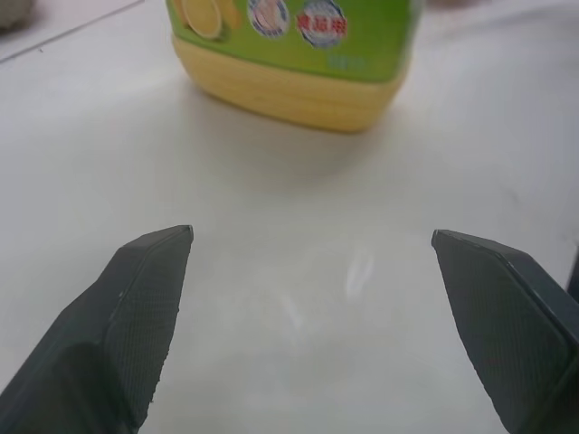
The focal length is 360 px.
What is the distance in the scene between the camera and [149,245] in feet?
0.25

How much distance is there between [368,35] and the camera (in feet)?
0.53

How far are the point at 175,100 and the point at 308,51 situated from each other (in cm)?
9.6

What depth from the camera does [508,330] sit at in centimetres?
6.8

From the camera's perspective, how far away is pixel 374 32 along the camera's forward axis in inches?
6.31

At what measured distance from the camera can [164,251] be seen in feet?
0.26

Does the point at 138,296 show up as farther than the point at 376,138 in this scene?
No

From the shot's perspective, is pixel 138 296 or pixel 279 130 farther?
pixel 279 130

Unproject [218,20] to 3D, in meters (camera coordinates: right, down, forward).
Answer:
(-0.037, -0.102, 0.183)

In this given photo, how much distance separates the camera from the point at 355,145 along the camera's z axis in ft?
0.63

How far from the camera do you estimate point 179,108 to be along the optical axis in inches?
8.66

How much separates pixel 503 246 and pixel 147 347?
76mm

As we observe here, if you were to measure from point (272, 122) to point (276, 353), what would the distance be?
0.13 metres

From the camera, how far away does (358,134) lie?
201 mm

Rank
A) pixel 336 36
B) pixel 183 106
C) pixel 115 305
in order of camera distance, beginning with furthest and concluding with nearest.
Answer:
pixel 183 106
pixel 336 36
pixel 115 305

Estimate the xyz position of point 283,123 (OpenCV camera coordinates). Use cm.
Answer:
(-0.3, -5.4, 20.5)

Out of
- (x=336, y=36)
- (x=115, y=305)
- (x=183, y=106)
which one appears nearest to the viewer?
(x=115, y=305)

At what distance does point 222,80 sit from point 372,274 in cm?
14.1

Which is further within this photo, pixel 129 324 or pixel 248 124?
pixel 248 124

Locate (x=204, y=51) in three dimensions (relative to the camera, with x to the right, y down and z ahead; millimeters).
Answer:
(-47, -93, 198)

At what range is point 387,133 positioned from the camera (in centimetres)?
19.8

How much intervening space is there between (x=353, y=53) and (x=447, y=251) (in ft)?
0.38
